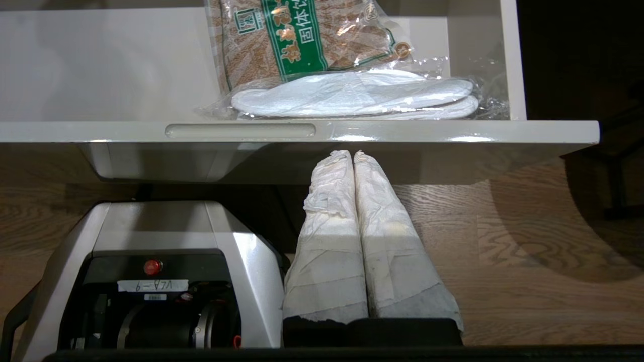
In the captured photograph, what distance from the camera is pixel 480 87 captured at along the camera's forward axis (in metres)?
0.365

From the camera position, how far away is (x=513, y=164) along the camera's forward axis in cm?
32.1

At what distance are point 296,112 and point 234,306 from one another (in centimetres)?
41.4

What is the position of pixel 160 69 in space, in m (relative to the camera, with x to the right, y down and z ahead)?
(-0.255, -0.182, 0.499)

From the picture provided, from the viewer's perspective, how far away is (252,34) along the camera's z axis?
417 millimetres

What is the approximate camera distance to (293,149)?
28.5 cm

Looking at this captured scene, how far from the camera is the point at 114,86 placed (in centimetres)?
49.7

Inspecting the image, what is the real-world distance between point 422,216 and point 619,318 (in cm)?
54.6

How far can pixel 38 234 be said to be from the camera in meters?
0.865

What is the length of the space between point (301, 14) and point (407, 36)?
171mm

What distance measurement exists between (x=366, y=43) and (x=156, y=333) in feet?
2.066

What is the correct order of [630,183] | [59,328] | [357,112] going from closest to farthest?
[357,112]
[59,328]
[630,183]

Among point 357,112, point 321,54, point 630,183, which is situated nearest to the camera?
point 357,112

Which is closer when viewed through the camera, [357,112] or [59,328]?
[357,112]

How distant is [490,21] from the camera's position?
0.351 m

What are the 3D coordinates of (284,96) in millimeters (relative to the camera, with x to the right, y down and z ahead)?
(-45, -98, 359)

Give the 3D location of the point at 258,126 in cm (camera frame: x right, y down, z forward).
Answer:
(-5.5, -4.8, 26.6)

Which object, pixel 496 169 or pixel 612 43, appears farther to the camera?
pixel 612 43

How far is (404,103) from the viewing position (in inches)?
13.37

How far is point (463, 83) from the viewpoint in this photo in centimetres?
35.0

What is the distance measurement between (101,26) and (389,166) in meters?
0.518

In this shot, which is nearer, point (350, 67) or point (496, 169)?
point (496, 169)

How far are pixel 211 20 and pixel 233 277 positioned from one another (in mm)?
416
